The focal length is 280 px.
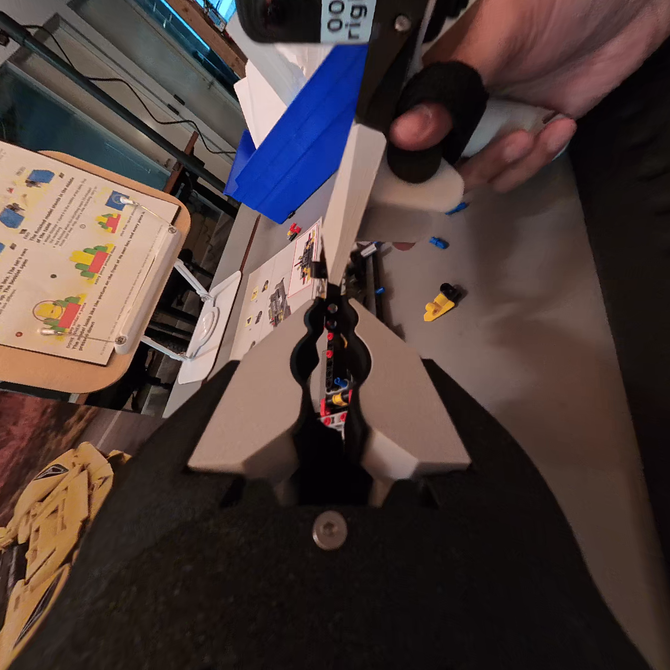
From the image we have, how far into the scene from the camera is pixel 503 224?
19.7cm

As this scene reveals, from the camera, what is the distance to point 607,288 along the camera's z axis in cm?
13.4

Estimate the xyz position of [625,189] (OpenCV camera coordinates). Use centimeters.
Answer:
(14.1, -7.0, 13.6)

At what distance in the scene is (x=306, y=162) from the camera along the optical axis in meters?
0.407

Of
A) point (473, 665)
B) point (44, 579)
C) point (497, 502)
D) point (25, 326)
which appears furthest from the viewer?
point (25, 326)

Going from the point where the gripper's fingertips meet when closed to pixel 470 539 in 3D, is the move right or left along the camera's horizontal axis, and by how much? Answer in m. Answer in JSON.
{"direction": "right", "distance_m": 0.023}

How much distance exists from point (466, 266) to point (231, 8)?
6.624 m

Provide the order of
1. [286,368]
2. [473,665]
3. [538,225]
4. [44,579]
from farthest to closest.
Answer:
[44,579] → [538,225] → [286,368] → [473,665]

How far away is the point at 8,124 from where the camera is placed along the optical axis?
9.740 ft

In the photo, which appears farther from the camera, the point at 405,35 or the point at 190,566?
the point at 405,35

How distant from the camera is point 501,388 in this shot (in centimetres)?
15.9

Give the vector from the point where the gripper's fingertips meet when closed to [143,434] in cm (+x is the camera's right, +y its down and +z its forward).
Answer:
(-25.0, 14.5, 21.6)

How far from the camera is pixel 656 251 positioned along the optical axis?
119 millimetres

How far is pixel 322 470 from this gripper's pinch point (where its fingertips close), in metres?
0.083

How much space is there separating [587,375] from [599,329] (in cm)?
2.4

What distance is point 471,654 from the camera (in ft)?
0.123

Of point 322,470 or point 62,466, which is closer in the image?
point 322,470

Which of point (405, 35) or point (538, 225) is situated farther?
point (538, 225)

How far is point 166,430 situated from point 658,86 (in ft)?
0.868

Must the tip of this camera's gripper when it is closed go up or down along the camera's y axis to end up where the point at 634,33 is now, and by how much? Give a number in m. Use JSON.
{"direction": "up", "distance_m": 0.121}

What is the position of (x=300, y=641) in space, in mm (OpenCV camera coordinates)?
(-5, 42, 38)

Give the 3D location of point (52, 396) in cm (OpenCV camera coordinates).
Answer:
(-112.7, 24.4, 112.1)

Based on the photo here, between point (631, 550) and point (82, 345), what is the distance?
0.529 m

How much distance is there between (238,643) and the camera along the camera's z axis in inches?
1.51

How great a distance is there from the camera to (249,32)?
0.528 feet

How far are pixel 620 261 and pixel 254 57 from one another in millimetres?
374

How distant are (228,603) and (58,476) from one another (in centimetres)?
39.8
